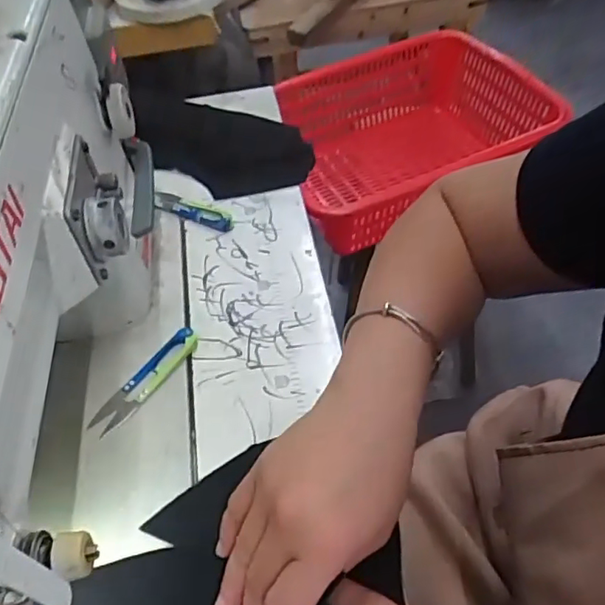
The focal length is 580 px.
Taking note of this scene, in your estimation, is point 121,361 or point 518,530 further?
point 121,361

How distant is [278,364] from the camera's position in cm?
44.6

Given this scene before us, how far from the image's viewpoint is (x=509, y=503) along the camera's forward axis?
14.30 inches

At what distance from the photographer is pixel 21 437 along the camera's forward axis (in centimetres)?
26.9

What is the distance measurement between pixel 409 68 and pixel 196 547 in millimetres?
853

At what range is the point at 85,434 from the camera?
16.38 inches

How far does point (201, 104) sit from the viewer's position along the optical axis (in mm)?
674

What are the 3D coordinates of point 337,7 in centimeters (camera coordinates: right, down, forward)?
(7.2, -60.6, 119.2)

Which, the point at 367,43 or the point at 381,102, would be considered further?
the point at 367,43

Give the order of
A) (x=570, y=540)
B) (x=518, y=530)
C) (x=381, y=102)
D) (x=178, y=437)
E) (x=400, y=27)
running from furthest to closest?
(x=400, y=27), (x=381, y=102), (x=178, y=437), (x=518, y=530), (x=570, y=540)

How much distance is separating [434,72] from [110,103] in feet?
2.324

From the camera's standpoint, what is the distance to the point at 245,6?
128.5cm

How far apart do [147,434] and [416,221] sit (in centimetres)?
24.5

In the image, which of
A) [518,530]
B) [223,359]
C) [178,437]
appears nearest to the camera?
[518,530]

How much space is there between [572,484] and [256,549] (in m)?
0.170

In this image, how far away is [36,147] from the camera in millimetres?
403

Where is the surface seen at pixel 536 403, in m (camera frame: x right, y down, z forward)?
(0.209, 0.090, 0.522)

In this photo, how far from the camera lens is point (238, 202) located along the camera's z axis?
22.23 inches

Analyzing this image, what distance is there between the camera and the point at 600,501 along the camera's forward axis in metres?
0.292

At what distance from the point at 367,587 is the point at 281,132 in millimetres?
466

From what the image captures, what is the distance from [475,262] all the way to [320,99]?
65.9cm

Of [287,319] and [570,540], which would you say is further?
[287,319]

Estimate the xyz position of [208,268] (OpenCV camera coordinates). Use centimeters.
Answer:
(-8.4, -3.1, 51.8)
